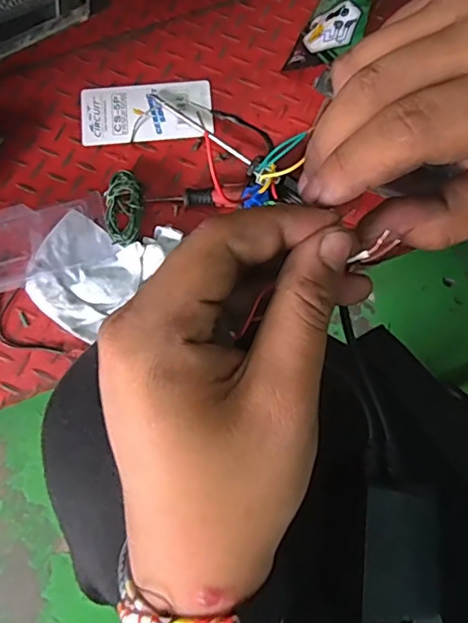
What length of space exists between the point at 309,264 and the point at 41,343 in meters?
0.443

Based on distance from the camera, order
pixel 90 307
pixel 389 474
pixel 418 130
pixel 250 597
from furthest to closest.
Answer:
pixel 90 307 > pixel 389 474 > pixel 250 597 > pixel 418 130

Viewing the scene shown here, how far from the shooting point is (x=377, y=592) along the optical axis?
0.237 m

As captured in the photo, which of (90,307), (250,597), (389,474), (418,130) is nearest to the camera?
(418,130)

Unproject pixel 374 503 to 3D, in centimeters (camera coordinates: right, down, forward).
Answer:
(5.6, 7.4, 23.6)

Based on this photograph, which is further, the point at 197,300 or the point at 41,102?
the point at 41,102

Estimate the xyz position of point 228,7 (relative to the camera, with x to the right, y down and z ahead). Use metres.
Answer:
(-0.006, -0.367, 0.598)

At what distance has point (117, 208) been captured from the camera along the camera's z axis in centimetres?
55.8

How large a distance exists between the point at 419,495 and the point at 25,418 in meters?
0.579

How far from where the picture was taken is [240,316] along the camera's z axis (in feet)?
0.703

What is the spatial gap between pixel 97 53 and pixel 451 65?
0.537 meters

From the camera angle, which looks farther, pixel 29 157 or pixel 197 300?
pixel 29 157

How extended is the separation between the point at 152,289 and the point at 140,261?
15.40 inches

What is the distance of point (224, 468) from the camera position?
0.173 meters

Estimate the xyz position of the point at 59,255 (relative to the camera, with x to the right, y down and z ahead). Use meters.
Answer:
(-0.183, -0.061, 0.560)

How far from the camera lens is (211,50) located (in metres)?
0.594

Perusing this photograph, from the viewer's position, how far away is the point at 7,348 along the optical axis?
1.841ft

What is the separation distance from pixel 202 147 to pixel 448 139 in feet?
1.462

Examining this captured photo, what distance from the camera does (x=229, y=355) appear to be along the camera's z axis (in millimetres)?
181

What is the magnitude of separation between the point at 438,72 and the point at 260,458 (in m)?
0.134

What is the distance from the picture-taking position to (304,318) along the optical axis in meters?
0.178

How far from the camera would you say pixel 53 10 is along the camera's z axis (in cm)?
32.8

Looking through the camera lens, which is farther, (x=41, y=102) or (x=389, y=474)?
(x=41, y=102)
